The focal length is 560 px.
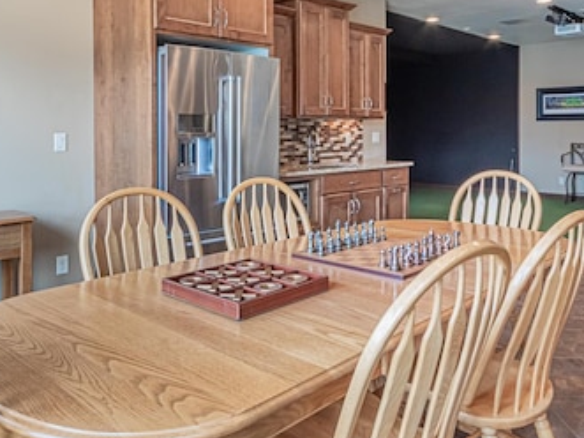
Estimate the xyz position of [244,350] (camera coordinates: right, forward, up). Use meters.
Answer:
(-0.10, 1.21, -0.27)

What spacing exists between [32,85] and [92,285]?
7.18ft

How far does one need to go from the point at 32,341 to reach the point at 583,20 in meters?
7.05

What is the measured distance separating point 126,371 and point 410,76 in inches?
430

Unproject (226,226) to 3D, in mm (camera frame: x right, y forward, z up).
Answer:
(-269, 2355, -26)

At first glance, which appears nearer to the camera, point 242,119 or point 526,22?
point 242,119

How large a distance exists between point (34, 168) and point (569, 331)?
335cm

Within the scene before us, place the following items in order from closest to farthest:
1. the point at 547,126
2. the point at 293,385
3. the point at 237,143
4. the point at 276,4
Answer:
the point at 293,385, the point at 237,143, the point at 276,4, the point at 547,126

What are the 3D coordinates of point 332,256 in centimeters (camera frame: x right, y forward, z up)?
(14, 197, -13)

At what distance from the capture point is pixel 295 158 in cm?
509

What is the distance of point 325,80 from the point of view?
186 inches

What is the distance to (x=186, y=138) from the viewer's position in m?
3.37

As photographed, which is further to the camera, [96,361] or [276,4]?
[276,4]

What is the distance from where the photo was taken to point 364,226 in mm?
2290

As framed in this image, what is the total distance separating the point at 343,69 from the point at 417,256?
11.0ft

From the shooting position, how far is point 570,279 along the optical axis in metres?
1.60

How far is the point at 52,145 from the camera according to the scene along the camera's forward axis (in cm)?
350

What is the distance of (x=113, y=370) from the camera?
44.8 inches

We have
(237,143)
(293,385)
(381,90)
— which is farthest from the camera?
(381,90)

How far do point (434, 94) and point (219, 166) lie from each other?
27.1ft

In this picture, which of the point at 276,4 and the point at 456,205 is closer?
the point at 456,205

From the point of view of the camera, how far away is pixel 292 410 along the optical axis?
1056 mm

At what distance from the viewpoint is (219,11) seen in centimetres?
348
